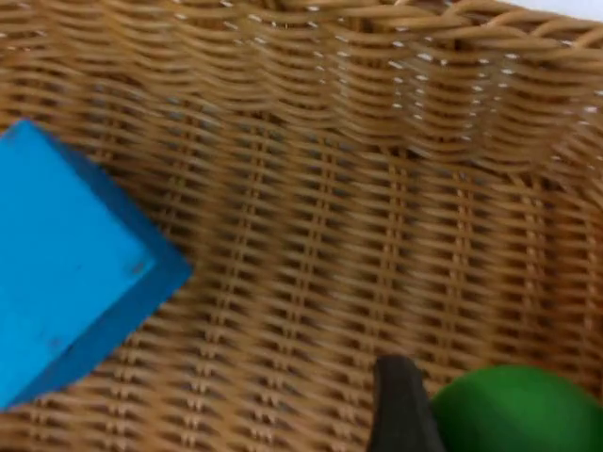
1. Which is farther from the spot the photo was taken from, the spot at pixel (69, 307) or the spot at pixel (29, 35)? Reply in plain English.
Ranking the spot at pixel (69, 307) and the spot at pixel (29, 35) by depth, the farther comes out as the spot at pixel (29, 35).
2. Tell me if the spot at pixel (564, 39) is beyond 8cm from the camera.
Yes.
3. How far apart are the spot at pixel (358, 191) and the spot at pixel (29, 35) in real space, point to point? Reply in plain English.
Measured point to point, the spot at pixel (358, 191) and the spot at pixel (29, 35) are 12.7cm apart.
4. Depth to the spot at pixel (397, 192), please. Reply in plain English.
Relative to the camera, the spot at pixel (397, 192) sits at a depth of 20.0cm.
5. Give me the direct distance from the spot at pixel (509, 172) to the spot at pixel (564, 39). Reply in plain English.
Taking depth into account, the spot at pixel (509, 172) and the spot at pixel (564, 39) are 5.4cm apart.
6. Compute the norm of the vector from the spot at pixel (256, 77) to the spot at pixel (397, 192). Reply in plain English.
The vector from the spot at pixel (256, 77) to the spot at pixel (397, 192) has a length of 6.2cm.
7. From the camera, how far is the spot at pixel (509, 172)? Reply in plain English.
The spot at pixel (509, 172) is at a depth of 20.0cm.
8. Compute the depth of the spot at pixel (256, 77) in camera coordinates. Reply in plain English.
In camera coordinates, the spot at pixel (256, 77) has a depth of 19.2cm.
